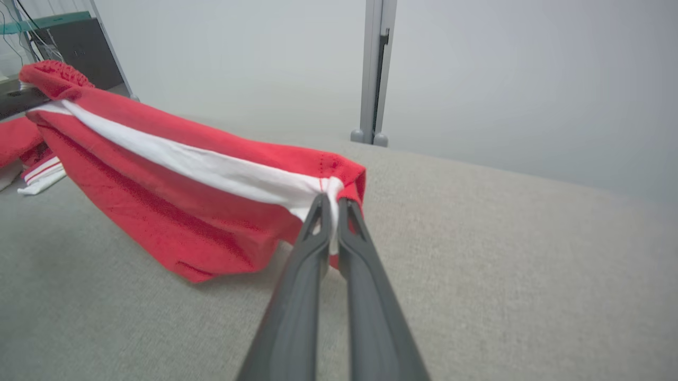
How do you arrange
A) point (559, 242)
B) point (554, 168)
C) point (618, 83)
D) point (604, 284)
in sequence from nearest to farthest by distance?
1. point (604, 284)
2. point (559, 242)
3. point (618, 83)
4. point (554, 168)

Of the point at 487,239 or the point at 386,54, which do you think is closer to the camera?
the point at 487,239

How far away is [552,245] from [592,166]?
0.485m

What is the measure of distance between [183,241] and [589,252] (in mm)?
377

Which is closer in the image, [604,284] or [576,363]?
[576,363]

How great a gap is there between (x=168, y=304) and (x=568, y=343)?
313 mm

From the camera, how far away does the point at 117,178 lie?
0.195 meters

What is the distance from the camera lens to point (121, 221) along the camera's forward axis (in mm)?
198

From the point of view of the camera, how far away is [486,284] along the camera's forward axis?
216 mm

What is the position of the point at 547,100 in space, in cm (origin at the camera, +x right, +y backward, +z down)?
(44.4, -52.2, -18.0)

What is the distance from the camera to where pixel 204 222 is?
0.194 metres

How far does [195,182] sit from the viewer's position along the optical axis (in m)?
0.167

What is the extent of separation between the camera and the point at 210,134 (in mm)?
152

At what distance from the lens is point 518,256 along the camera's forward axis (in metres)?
0.240

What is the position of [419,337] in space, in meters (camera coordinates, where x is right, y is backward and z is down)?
(0.062, -0.185, 0.111)

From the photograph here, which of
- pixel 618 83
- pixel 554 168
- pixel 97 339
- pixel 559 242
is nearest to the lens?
pixel 97 339

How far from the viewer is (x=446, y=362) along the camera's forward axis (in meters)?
0.173

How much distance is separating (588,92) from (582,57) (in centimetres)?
7.3

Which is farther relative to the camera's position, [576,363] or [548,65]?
[548,65]

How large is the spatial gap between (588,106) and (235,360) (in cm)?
72.6

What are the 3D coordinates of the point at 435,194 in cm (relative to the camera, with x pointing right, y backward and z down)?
(12.1, -31.3, 1.0)

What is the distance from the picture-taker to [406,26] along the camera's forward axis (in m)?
0.547

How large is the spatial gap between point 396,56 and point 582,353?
59.4cm
